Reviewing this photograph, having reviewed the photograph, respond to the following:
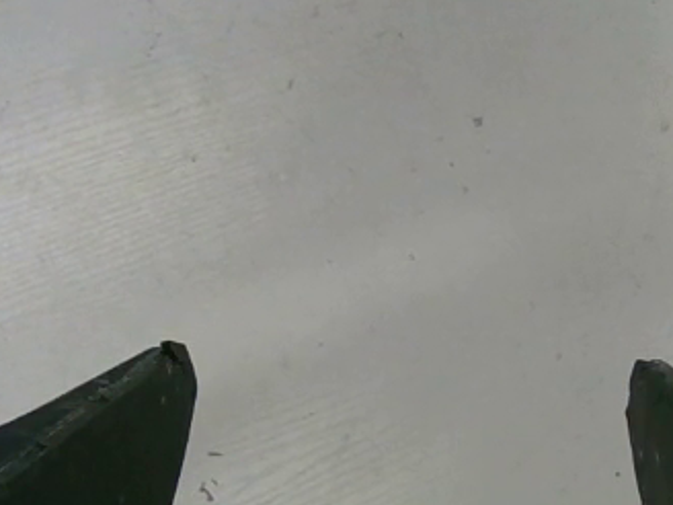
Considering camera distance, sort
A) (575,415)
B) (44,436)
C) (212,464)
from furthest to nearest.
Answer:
(575,415) > (212,464) > (44,436)

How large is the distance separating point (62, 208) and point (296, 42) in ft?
0.392

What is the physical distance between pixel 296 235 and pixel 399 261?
0.153 feet

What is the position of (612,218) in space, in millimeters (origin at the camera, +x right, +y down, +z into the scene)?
(132, -16, 410)

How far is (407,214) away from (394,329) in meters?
0.051

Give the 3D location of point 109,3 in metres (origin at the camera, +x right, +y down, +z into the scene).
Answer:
(-0.091, -0.102, 0.379)

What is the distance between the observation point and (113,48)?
379mm

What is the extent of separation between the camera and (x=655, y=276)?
41.3 centimetres

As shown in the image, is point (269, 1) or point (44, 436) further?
point (269, 1)

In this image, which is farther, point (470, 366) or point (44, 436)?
point (470, 366)

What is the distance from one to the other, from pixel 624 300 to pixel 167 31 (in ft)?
0.781

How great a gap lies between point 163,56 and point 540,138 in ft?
0.558

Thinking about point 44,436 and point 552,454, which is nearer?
point 44,436

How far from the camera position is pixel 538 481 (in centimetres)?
40.2

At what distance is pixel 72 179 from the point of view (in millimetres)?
375

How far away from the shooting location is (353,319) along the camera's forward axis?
0.391m

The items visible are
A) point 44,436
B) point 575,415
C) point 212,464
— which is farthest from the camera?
point 575,415

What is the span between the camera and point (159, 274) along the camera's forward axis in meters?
0.380

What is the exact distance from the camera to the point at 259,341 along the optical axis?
0.385 m

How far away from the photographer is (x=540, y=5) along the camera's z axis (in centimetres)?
40.7

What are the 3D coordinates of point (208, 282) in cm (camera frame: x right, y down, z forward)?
(-5.2, 1.3, 38.2)

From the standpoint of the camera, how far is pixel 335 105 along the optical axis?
392 mm
